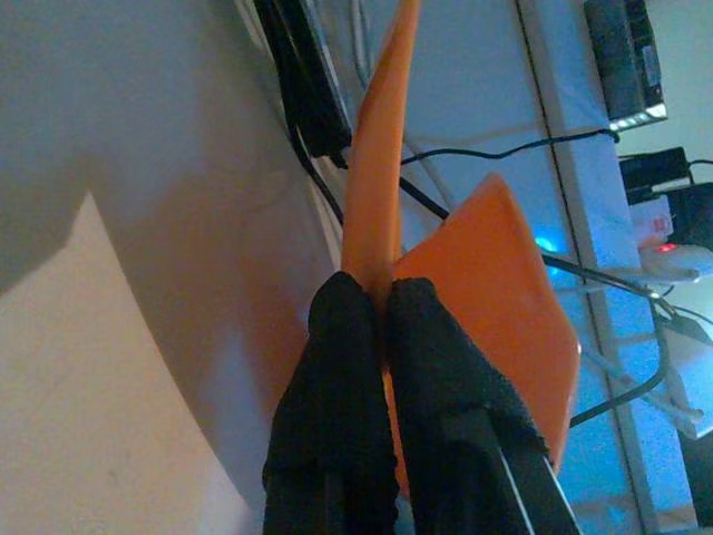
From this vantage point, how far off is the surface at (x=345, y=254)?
The surface at (x=345, y=254) is at a depth of 103 mm.
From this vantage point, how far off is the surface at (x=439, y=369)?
The surface at (x=439, y=369) is at a depth of 68 mm.
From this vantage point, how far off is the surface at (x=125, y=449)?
The surface at (x=125, y=449) is at a depth of 97 mm.
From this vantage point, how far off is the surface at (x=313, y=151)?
The surface at (x=313, y=151) is at a depth of 318 mm.
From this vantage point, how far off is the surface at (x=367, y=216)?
The surface at (x=367, y=216) is at a depth of 100 mm.
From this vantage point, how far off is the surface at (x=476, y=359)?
The surface at (x=476, y=359) is at a depth of 71 mm.
